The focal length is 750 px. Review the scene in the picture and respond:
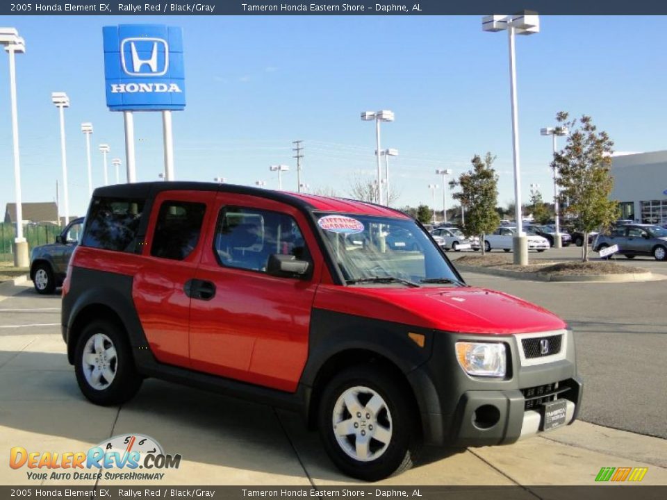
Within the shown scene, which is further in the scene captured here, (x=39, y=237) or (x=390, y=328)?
(x=39, y=237)

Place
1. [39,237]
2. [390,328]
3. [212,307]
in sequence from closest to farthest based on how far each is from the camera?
[390,328] → [212,307] → [39,237]

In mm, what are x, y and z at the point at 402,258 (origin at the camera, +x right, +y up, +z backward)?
(547, -69, -5941)

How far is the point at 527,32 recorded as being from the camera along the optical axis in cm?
2831

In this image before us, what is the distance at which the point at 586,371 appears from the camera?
8992 millimetres

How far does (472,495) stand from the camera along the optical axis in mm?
4875

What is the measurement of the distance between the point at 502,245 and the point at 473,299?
39.9 m

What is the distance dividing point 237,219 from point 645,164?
6167 cm

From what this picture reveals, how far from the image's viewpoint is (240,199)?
6094mm

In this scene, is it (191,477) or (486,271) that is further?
(486,271)

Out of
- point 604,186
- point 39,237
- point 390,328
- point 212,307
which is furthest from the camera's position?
point 39,237

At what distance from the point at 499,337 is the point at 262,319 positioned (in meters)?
1.72

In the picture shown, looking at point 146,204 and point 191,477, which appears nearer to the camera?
point 191,477

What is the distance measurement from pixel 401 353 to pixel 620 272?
19775mm

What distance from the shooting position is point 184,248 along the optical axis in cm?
629

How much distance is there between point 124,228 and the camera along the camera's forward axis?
692 cm

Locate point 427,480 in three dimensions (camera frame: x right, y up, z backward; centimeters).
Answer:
(64, -156, -509)

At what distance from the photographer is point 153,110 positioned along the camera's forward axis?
62.5 feet

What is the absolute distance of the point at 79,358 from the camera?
6938mm

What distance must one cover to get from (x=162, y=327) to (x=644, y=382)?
5432 mm

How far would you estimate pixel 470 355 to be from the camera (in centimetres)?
480

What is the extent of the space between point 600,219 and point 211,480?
22.5 metres

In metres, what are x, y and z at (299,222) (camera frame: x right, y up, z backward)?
(-0.26, 0.21, -5.70)
